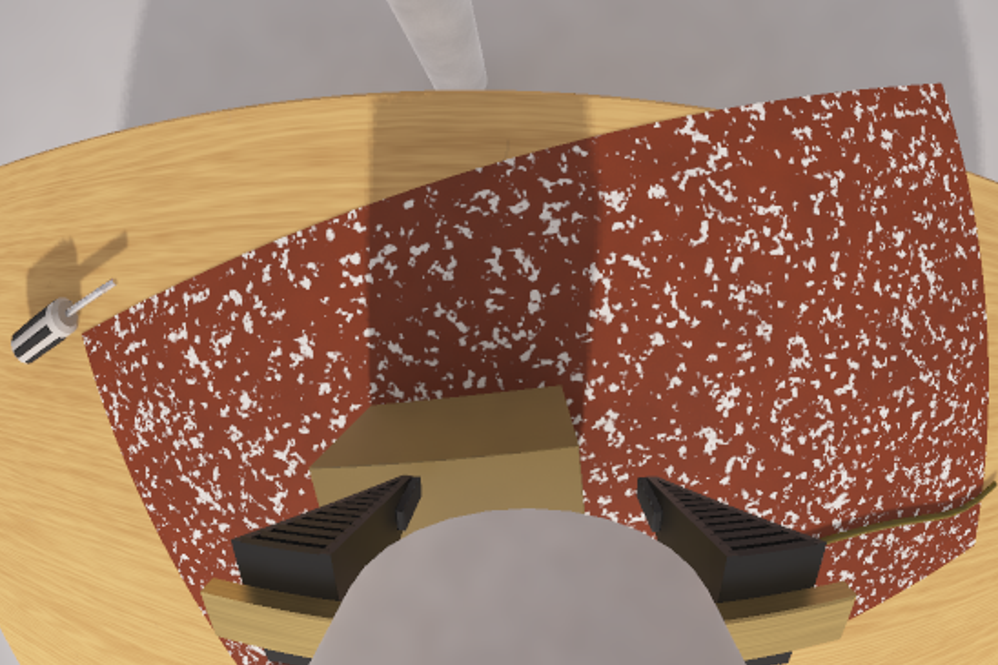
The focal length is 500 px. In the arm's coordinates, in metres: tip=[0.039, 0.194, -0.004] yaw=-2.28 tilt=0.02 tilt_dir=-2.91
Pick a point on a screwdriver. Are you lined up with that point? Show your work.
Screwdriver: at (51, 325)
Where the gripper would land: (528, 475)
Error right in the image ~ -0.259 m
Error up in the image ~ 0.040 m
Image right, in the arm's axes = (cos(yaw), sin(yaw)) = (cos(-2.28), sin(-2.28)) = (-0.651, -0.759)
Image up, in the arm's axes = (-sin(yaw), cos(yaw)) = (0.759, -0.651)
Move = error right * image right + error up * image up = -0.259 * (-0.651, -0.759) + 0.040 * (0.759, -0.651) = (0.199, 0.171) m
Goal = tip + move = (0.039, 0.194) + (0.199, 0.171) = (0.238, 0.365) m
Length of the move = sqrt(0.199**2 + 0.171**2) = 0.262 m
Lined up (within 0.02 m)? 0.262 >= 0.02, so no
